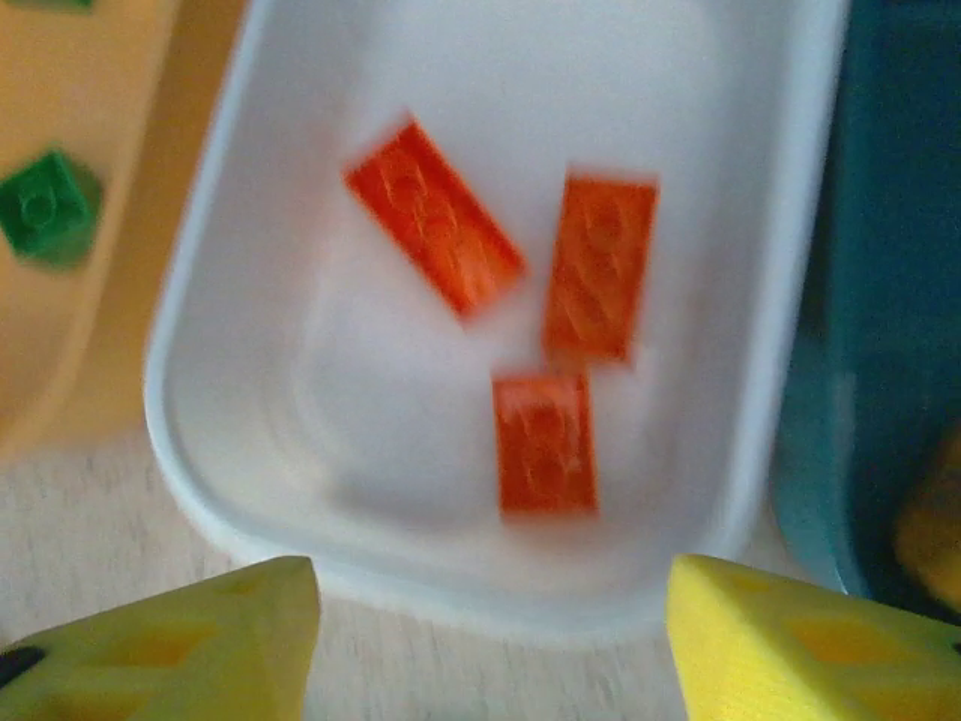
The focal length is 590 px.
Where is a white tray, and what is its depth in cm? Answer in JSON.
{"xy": [269, 451], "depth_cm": 20.1}
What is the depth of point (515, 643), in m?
0.206
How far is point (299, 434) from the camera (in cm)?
22.0
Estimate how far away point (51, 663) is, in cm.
6.0
